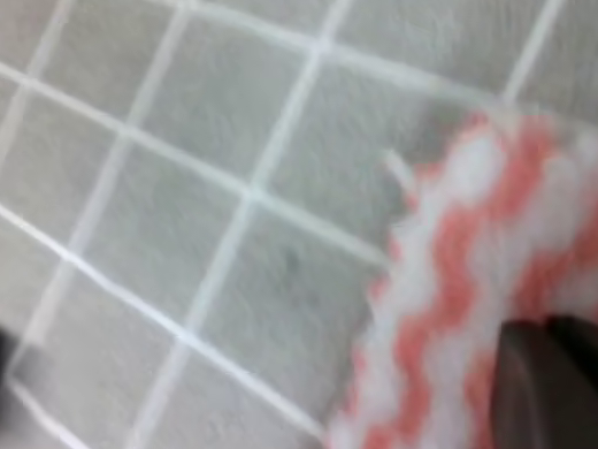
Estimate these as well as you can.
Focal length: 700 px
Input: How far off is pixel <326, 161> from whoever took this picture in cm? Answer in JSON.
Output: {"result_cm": 17.0}
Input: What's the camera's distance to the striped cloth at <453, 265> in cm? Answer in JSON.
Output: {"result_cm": 13.1}
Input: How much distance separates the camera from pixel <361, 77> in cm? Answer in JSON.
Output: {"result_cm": 17.0}
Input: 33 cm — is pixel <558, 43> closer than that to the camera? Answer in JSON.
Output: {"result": true}
